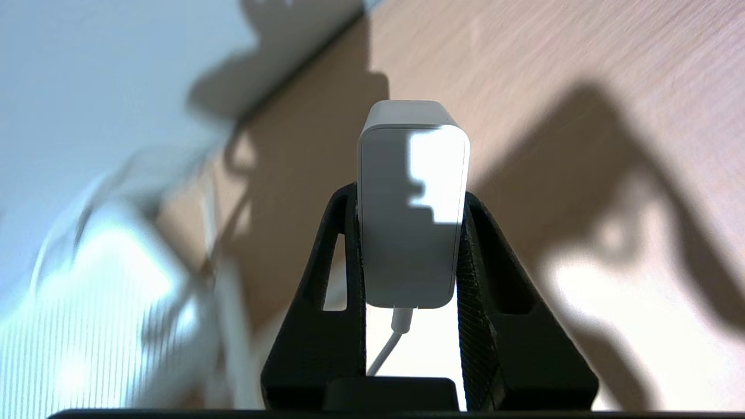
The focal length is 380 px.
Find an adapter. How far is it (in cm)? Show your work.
Position in the image: (413, 203)
Opposite edges: (357, 203), (464, 205)
Size in pixels = √((464 − 357)² + (205 − 203)²) = 107 px
True size ≈ 2.9 cm
Distance from the camera = focal length × true size / size in pixels = 380 × 2.9 / 107 = 10.3 cm
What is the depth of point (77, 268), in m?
0.28
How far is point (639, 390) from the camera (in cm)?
25.9
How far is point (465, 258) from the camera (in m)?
0.10
